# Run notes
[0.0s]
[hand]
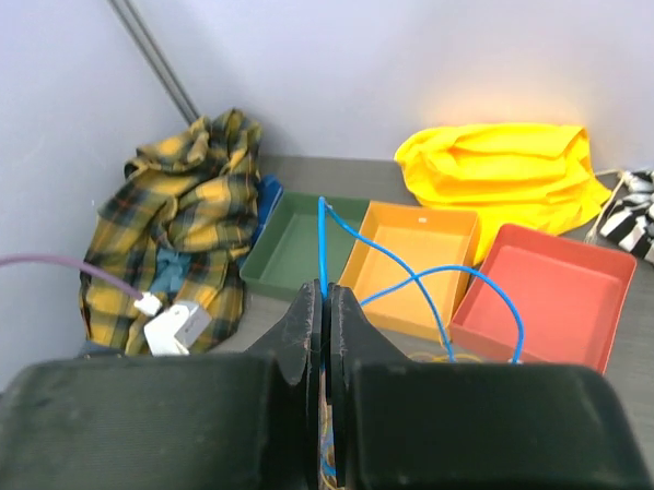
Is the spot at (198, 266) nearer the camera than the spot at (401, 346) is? No.
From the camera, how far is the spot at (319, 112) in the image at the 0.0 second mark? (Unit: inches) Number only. 33.6
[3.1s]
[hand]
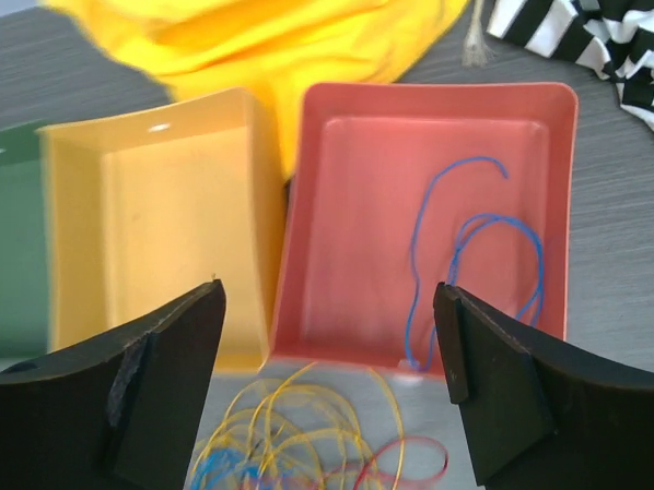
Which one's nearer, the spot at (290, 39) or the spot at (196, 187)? spot at (290, 39)
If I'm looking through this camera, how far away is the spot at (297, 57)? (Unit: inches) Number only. 12.8
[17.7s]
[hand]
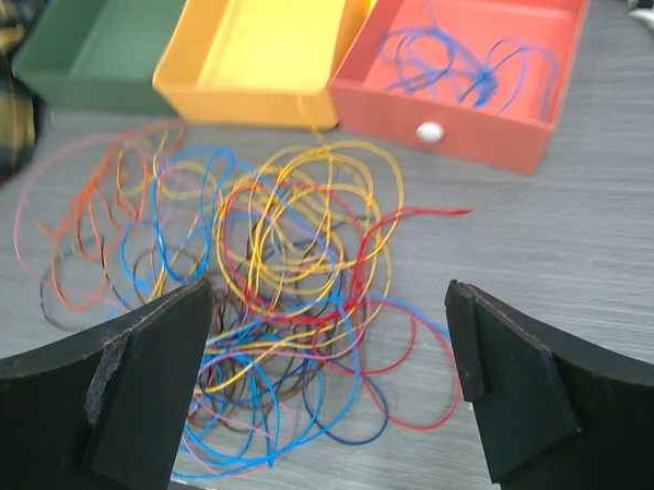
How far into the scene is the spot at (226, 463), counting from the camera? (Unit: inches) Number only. 12.7
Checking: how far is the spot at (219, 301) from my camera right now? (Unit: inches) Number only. 14.7
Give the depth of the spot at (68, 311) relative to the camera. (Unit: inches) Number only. 15.9
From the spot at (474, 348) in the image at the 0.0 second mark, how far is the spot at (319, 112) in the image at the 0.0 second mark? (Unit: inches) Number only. 21.0
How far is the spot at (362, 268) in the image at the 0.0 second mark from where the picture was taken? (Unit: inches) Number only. 28.8
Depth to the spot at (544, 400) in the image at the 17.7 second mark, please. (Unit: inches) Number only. 3.3
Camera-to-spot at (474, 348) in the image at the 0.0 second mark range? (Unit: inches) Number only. 23.0
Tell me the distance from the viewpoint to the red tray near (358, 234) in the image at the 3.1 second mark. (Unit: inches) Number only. 13.5
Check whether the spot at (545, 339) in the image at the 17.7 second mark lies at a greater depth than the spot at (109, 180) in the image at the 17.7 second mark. No.
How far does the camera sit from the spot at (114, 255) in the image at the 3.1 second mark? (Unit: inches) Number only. 15.4
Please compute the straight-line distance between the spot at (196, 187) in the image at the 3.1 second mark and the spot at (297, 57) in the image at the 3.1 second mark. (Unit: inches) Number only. 5.5
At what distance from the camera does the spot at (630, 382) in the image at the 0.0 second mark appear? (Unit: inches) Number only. 20.6
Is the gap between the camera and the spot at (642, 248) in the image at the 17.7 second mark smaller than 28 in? Yes.
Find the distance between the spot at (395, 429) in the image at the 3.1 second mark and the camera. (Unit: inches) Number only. 12.8
